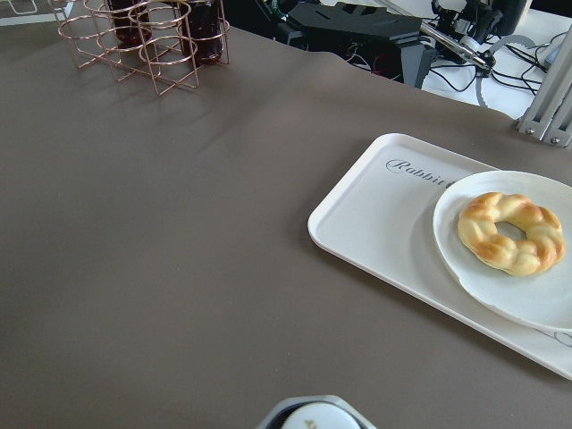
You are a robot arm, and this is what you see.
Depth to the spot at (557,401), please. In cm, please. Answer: 34.1 centimetres
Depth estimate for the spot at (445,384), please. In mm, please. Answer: 351 millimetres
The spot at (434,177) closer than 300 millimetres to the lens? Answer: nope
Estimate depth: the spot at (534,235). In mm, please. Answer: 425 millimetres
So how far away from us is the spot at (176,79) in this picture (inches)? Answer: 26.5 inches
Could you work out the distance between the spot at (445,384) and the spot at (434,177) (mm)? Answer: 256 millimetres
